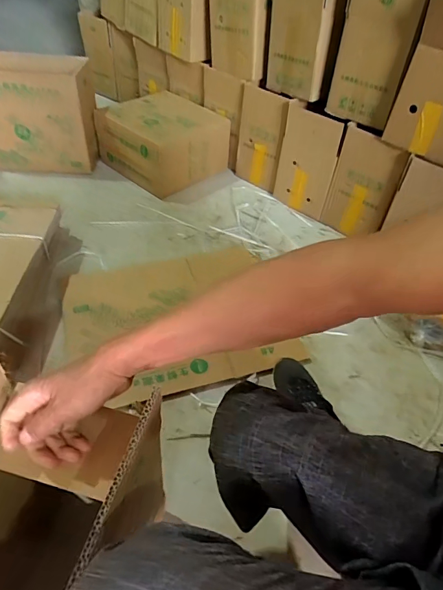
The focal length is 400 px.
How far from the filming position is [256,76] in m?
1.43

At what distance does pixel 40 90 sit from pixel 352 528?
141.2 centimetres

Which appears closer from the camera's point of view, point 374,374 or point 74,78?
point 374,374

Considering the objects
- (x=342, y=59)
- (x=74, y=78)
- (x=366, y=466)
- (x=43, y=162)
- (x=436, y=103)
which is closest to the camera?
(x=366, y=466)

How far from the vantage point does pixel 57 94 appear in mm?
1274

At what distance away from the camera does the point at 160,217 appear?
1355 mm

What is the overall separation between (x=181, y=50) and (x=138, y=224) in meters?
0.69

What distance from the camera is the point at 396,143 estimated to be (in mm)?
1087

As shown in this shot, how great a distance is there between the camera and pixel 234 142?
1539 millimetres

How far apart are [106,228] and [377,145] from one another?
2.764 ft

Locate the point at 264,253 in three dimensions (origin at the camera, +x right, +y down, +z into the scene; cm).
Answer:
(13.4, -13.0, 126.1)

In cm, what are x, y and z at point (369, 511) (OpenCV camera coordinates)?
(13.5, 19.8, 36.9)

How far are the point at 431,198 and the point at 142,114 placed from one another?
1.03 meters

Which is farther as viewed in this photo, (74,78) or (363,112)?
(74,78)

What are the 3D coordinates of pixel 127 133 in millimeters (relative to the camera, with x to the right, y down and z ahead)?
(-313, -540, 1352)

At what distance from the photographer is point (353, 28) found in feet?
3.18

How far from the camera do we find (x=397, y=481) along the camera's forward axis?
1.285ft

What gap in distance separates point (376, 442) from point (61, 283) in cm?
87.3

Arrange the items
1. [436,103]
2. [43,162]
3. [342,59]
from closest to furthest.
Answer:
[436,103] → [342,59] → [43,162]

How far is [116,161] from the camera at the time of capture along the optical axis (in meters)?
1.52

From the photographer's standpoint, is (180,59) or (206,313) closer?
(206,313)

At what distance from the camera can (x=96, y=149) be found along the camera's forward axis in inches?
59.83

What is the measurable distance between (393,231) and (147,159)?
3.907ft
